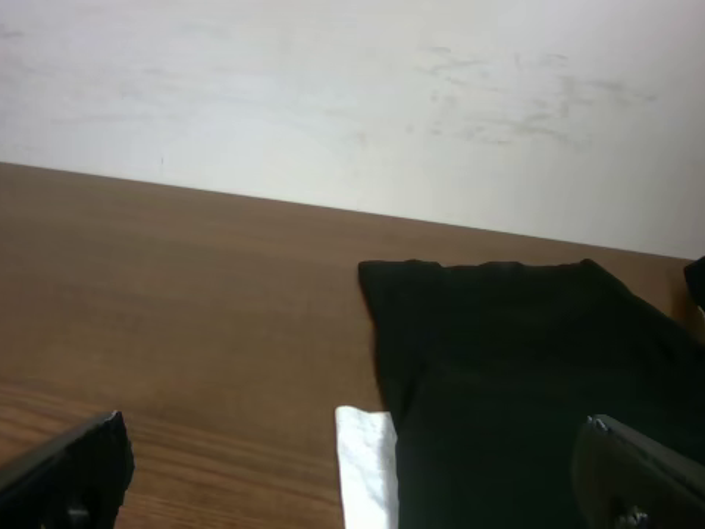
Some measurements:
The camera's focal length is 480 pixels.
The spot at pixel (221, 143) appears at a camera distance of sixty-three centimetres.
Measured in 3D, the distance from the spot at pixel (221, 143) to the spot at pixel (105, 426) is fifty-nine centimetres.
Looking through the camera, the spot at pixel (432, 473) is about twenty-nine centimetres away.
